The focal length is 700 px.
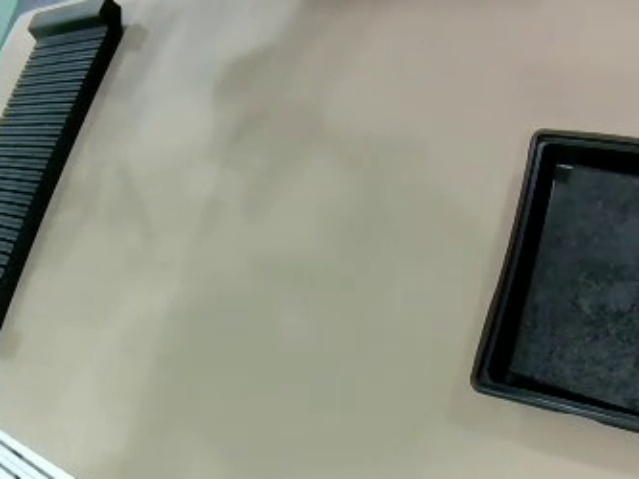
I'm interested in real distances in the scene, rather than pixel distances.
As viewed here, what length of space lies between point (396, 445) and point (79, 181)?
0.509 meters

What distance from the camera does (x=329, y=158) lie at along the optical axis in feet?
1.975

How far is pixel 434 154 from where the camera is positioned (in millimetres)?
549

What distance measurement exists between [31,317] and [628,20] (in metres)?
0.676

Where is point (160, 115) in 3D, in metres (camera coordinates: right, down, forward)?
(-0.173, -0.140, 0.747)

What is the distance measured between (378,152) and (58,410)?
41.2 centimetres

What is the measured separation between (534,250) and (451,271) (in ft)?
0.222

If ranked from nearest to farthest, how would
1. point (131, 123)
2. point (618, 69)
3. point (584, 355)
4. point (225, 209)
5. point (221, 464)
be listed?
1. point (584, 355)
2. point (618, 69)
3. point (221, 464)
4. point (225, 209)
5. point (131, 123)

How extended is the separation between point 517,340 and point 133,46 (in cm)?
61.1

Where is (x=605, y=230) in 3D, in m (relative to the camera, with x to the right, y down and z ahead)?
(0.195, -0.010, 0.447)

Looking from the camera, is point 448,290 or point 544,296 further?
point 448,290

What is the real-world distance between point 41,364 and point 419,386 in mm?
436

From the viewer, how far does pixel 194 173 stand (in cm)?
68.3

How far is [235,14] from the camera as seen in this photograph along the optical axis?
0.748m

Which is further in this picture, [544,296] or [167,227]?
[167,227]

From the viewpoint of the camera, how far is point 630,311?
419 mm

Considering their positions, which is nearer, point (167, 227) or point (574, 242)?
point (574, 242)

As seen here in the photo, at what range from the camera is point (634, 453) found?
390mm

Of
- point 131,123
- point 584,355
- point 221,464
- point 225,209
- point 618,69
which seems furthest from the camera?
point 131,123

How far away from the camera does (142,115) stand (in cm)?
76.3

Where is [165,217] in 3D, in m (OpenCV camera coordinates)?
(-0.152, -0.024, 0.680)

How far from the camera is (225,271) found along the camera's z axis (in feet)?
2.017

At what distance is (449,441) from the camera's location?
0.455m
